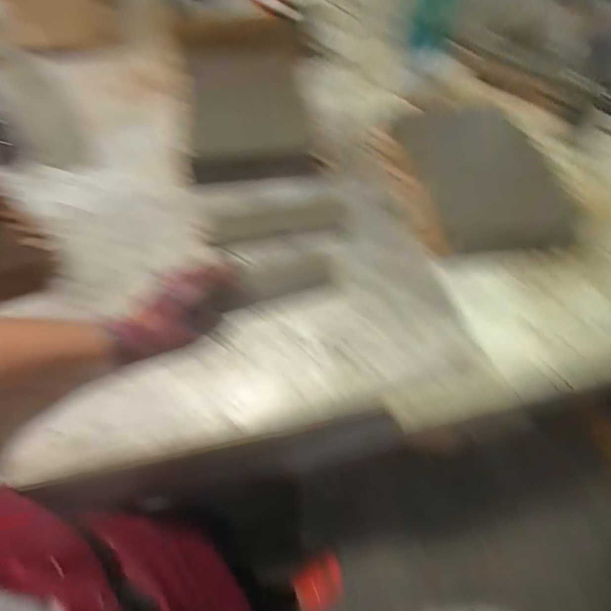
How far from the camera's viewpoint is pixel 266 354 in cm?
47.8

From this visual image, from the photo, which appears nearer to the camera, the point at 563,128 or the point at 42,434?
the point at 42,434

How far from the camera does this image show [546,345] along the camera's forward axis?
499 millimetres

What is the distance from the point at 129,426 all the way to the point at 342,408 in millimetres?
242

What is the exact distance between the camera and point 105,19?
832 mm

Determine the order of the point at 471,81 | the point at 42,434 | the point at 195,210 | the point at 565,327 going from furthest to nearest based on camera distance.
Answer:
the point at 471,81 > the point at 195,210 > the point at 565,327 > the point at 42,434

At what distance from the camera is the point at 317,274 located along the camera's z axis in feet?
1.77

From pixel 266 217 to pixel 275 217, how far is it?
1.4 centimetres

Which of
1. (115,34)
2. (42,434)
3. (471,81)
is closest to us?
(42,434)

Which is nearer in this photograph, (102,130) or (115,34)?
(102,130)

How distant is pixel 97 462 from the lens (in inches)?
16.40

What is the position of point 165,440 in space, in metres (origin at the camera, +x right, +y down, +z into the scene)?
(-0.153, 0.148, 0.425)

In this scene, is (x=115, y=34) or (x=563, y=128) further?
(x=115, y=34)

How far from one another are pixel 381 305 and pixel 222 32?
635 mm

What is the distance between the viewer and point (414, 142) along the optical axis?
670mm

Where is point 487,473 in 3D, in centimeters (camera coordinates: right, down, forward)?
(70.6, 65.2, 150.6)

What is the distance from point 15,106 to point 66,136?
0.340 ft

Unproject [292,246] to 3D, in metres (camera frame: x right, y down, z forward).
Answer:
(-0.019, -0.087, 0.574)

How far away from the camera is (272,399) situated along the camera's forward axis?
0.45 metres

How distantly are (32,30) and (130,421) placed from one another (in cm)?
99.7

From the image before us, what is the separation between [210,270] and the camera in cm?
53.5

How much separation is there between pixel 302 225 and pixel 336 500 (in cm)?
70.3

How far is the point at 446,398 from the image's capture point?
0.46 metres
